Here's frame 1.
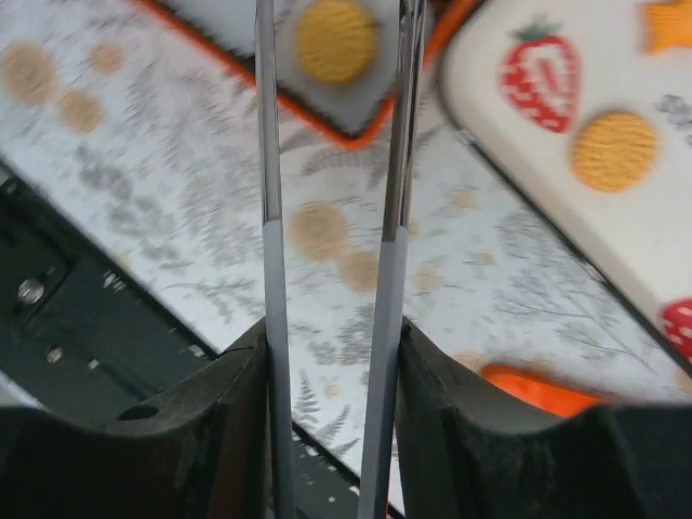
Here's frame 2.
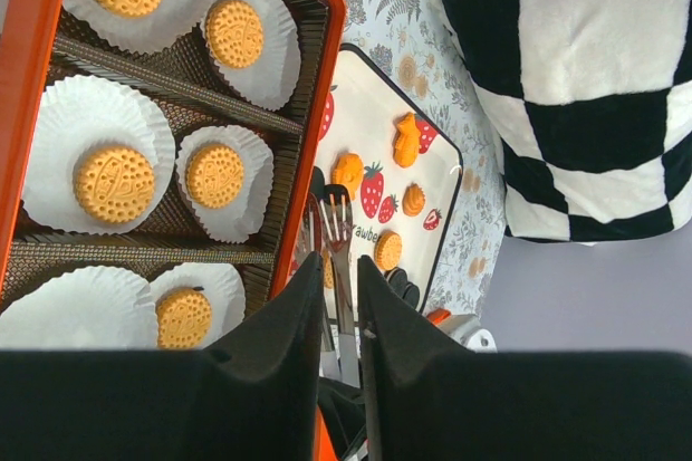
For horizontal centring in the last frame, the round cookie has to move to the right.
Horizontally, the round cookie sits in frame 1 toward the right.
